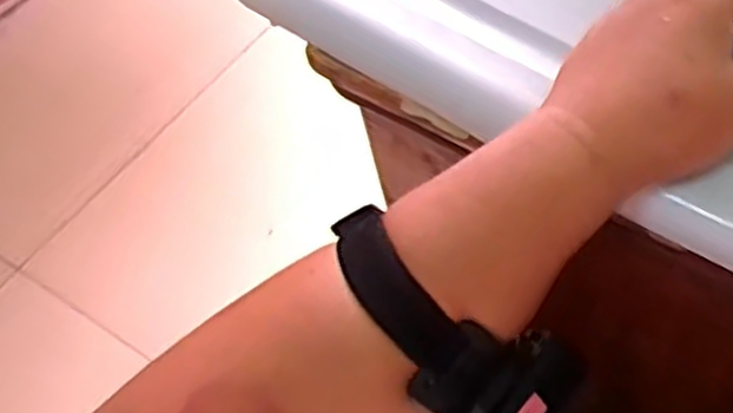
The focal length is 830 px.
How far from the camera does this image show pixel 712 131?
0.321 metres

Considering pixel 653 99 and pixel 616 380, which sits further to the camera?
pixel 616 380

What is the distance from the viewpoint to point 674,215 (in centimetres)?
34.9

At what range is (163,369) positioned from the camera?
0.336 meters

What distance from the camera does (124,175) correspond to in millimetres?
1324

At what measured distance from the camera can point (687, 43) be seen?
31.1cm

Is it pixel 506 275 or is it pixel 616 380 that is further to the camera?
pixel 616 380

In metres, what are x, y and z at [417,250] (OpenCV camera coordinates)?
(0.021, 0.016, 0.320)

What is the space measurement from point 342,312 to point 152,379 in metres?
0.074

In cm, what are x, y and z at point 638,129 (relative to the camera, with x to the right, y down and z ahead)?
(10.6, -3.0, 31.2)

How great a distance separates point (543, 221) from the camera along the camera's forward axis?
31.2 centimetres

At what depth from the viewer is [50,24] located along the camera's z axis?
152.7cm

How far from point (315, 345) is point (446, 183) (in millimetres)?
77

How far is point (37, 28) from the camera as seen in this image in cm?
152.0

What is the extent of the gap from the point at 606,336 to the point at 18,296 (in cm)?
97.6

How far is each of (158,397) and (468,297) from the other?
114 mm

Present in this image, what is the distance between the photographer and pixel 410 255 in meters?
0.320

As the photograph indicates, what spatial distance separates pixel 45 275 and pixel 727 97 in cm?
115.5

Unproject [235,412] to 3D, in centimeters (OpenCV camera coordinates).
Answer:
(-4.2, 7.0, 31.4)

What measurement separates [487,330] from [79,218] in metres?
1.072
